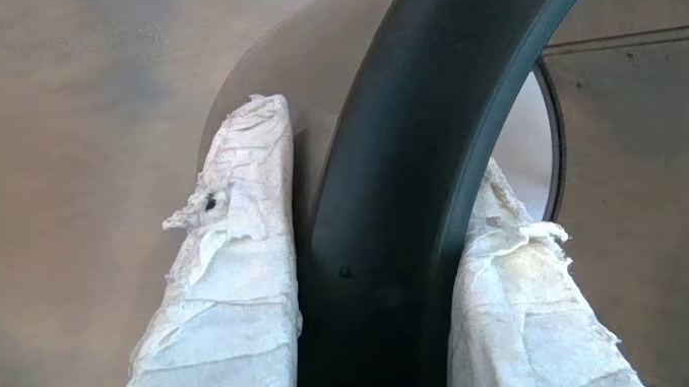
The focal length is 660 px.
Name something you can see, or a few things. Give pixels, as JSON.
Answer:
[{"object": "black ring", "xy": [421, 100]}]

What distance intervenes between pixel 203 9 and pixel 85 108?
0.174 metres

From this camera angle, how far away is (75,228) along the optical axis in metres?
0.609

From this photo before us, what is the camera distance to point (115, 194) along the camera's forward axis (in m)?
0.640

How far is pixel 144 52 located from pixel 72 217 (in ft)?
0.602

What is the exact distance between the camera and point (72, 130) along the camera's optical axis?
2.010 feet

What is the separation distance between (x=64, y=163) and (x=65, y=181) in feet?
0.057

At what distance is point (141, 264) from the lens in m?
0.654

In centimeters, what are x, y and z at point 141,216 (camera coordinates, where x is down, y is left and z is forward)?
(2.4, 20.7, 65.8)

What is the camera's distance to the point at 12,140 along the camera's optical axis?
0.571m

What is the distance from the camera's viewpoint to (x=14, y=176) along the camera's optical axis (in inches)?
22.44

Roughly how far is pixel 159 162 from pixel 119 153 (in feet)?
0.147

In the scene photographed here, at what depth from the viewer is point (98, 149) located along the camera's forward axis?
2.068ft

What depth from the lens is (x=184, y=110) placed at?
27.38 inches

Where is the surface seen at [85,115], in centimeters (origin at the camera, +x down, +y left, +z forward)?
(-7.7, 25.4, 62.3)
